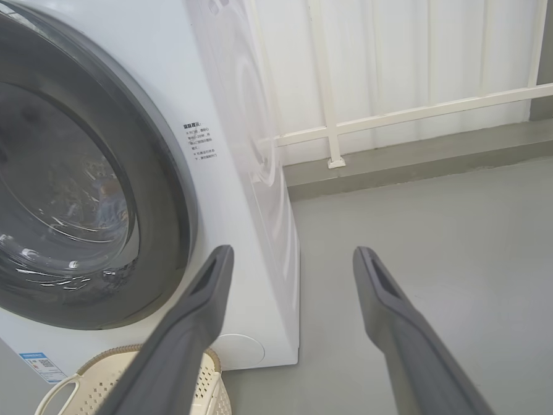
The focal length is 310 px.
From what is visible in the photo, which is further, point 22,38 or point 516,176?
point 516,176

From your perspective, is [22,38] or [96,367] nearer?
[22,38]

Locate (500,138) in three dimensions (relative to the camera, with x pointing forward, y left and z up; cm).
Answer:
(120.2, -89.4, 27.6)

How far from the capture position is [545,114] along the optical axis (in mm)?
1274

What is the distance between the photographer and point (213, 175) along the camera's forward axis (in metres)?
0.407

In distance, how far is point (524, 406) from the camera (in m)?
0.438

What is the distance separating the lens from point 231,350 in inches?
22.37

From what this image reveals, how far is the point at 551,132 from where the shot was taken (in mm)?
1159

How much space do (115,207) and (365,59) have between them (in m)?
1.093

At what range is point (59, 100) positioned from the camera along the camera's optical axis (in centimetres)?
36.1

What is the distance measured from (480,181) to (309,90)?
2.438 ft

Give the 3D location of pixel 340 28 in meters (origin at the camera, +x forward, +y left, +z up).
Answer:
(1.173, -0.238, 0.668)

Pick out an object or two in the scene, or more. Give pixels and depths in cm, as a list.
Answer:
- white railing (445, 107): 122.9 cm

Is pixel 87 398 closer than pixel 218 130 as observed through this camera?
No

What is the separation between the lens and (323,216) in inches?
44.27

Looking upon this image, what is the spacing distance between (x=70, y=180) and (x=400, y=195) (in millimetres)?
1028

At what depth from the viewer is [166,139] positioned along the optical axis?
14.49 inches

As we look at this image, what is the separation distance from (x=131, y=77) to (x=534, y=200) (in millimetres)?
1131
